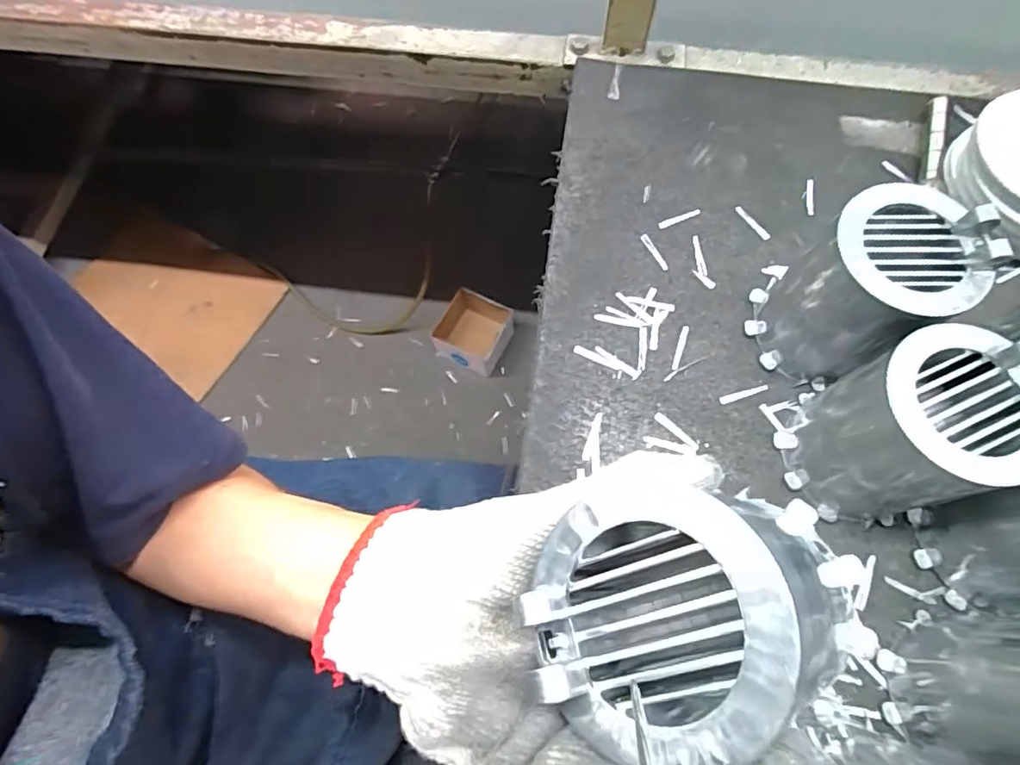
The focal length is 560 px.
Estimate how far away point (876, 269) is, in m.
0.326
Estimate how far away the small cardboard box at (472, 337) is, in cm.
122.1
